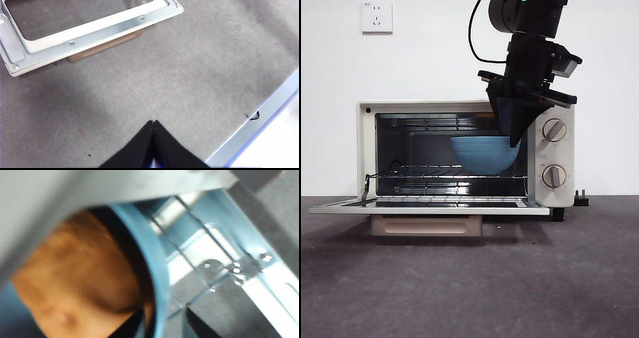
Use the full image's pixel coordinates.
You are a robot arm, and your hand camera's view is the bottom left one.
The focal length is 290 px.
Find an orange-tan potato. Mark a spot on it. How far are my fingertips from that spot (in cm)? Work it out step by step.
Where the fingertips would meet: at (166, 314), depth: about 13.4 cm
Orange-tan potato: at (80, 292), depth: about 13.7 cm
Forward = object depth - fingertip depth = 13.7 - 13.4 = 0.3 cm
Right of the fingertips: about -4.0 cm
Down from the fingertips: about -1.0 cm
Straight-line distance = sqrt(forward^2 + right^2 + down^2) = sqrt(0.3^2 + (-4.0)^2 + (-1.0)^2) = 4.1 cm
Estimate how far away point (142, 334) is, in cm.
11.9
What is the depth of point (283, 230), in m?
0.232
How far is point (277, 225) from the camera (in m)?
0.232
